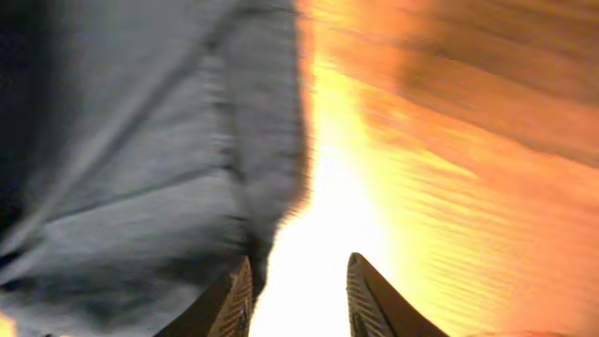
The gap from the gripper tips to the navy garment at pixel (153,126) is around 0.142 m.
